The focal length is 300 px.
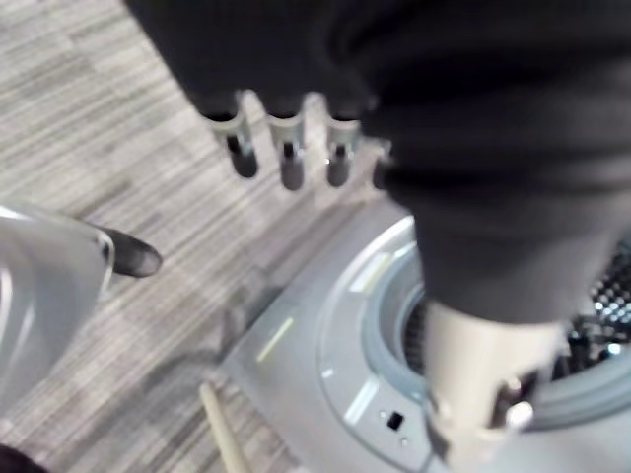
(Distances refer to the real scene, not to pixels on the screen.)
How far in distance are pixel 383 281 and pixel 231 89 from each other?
42.1cm

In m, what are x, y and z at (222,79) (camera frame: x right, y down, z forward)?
(-0.029, -0.047, 0.085)

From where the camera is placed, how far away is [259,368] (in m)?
0.49

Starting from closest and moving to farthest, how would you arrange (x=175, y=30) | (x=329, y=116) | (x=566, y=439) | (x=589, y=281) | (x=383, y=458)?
1. (x=589, y=281)
2. (x=175, y=30)
3. (x=329, y=116)
4. (x=566, y=439)
5. (x=383, y=458)

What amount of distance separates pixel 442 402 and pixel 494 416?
0.01 m

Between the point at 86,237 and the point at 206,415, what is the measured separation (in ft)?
1.59

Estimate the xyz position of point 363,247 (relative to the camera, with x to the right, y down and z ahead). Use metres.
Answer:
(0.079, 0.006, 0.595)

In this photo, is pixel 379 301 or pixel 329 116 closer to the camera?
pixel 329 116

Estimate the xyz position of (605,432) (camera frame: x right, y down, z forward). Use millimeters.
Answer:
(180, 119, 185)

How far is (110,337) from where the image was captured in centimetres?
51.6

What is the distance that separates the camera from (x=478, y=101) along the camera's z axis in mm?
45

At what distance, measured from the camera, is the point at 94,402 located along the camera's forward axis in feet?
1.64

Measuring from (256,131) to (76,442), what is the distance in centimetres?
66.4

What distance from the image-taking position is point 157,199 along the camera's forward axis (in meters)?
0.56

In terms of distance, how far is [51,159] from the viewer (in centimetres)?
48.2

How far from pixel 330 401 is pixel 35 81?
2.197 ft

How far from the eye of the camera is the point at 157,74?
56.6 cm

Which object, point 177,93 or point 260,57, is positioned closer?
point 260,57

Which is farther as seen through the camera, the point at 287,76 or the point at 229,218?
the point at 229,218

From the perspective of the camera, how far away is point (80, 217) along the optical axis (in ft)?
1.64

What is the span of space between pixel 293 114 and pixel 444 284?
3.64 inches

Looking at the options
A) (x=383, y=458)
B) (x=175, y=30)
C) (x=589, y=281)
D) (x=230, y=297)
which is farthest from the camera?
(x=230, y=297)

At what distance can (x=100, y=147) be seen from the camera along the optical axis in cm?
51.6
